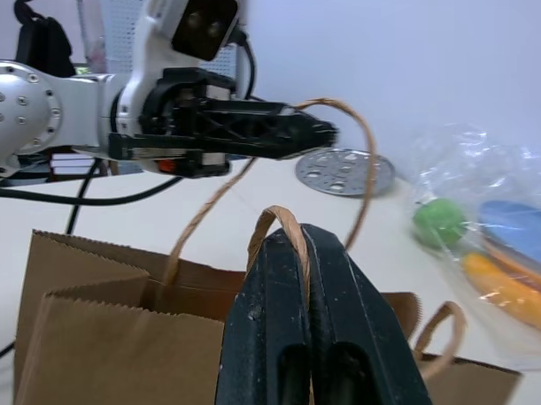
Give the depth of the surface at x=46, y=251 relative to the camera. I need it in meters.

0.19

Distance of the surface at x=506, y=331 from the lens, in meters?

0.39

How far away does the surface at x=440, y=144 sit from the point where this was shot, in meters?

0.55

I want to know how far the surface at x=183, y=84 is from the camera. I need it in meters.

0.18

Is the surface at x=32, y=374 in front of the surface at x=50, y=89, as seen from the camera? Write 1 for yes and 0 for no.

1

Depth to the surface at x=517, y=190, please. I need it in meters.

0.55

